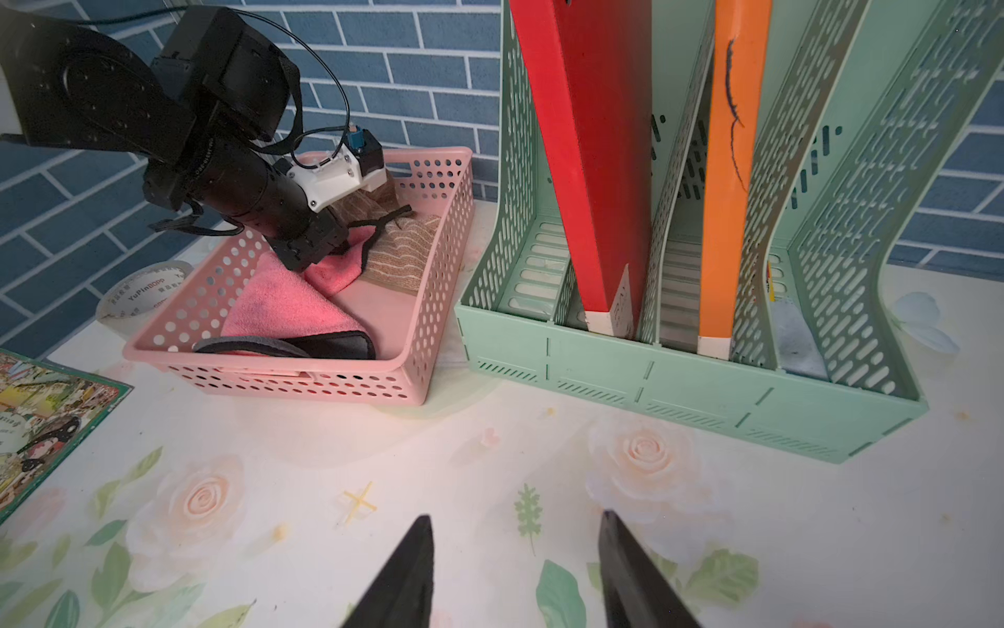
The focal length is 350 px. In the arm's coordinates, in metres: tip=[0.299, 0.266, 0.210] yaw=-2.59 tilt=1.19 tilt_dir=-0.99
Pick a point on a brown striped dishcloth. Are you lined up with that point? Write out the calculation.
Brown striped dishcloth: pixel (399, 254)
Going straight down, the gripper lands at: (532, 605)
Error right in the picture ≈ -0.155 m
Error up in the picture ≈ 0.336 m
Picture right, in the arm's axes = (cos(yaw), sin(yaw)) = (cos(-2.59), sin(-2.59)) = (-0.852, -0.524)
Picture up, in the arm's axes = (-sin(yaw), cos(yaw)) = (0.524, -0.852)
Move = error right × picture right + error up × picture up = -0.155 × (-0.852, -0.524) + 0.336 × (0.524, -0.852) = (0.308, -0.205) m
Goal = tip + move = (0.299, 0.266) + (0.308, -0.205) = (0.607, 0.061) m
Distance to move = √(0.308² + (-0.205)²) = 0.370 m
Lined up (within 0.02 m)? 0.370 ≥ 0.02, so no
